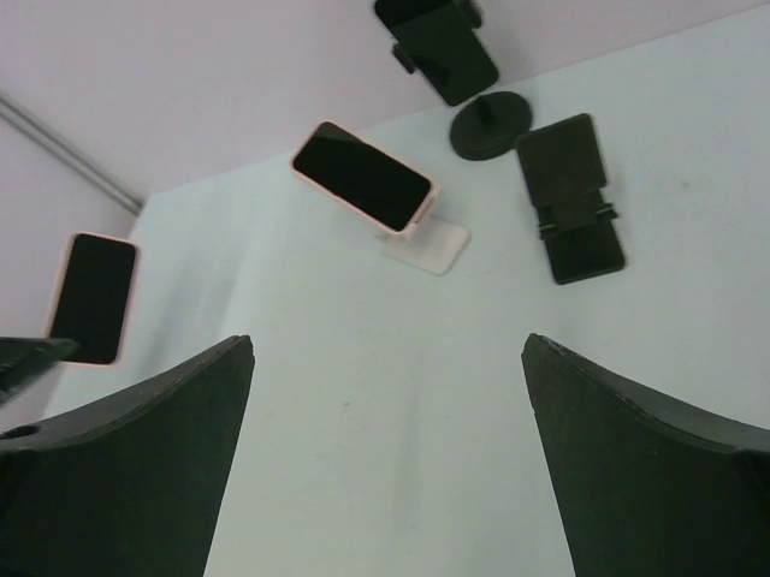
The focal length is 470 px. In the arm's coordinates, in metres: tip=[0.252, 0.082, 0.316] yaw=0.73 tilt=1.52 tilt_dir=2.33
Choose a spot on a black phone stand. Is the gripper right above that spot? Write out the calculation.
Black phone stand: pixel (560, 156)
Where the gripper would land: (567, 514)
Error right in the picture ≈ 0.073 m
Error up in the picture ≈ 0.263 m
Picture right, in the arm's axes = (cos(yaw), sin(yaw)) = (cos(0.73), sin(0.73)) = (0.745, 0.667)
Picture up, in the arm's axes = (-sin(yaw), cos(yaw)) = (-0.667, 0.745)
Move = error right × picture right + error up × picture up = 0.073 × (0.745, 0.667) + 0.263 × (-0.667, 0.745) = (-0.121, 0.245) m
Target = tip + move = (0.252, 0.082) + (-0.121, 0.245) = (0.131, 0.327) m
Distance to move = √((-0.121)² + 0.245²) = 0.273 m
Lined up (within 0.02 m)? 0.273 ≥ 0.02, so no
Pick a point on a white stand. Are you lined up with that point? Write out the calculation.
White stand: pixel (431, 249)
Where the gripper would land: (567, 514)
Error right in the picture ≈ -0.090 m
Error up in the picture ≈ 0.294 m
Picture right, in the arm's axes = (cos(yaw), sin(yaw)) = (cos(0.73), sin(0.73)) = (0.745, 0.667)
Picture up, in the arm's axes = (-sin(yaw), cos(yaw)) = (-0.667, 0.745)
Move = error right × picture right + error up × picture up = -0.090 × (0.745, 0.667) + 0.294 × (-0.667, 0.745) = (-0.263, 0.159) m
Target = tip + move = (0.252, 0.082) + (-0.263, 0.159) = (-0.011, 0.241) m
Distance to move = √((-0.263)² + 0.159²) = 0.307 m
Lined up (within 0.02 m)? 0.307 ≥ 0.02, so no
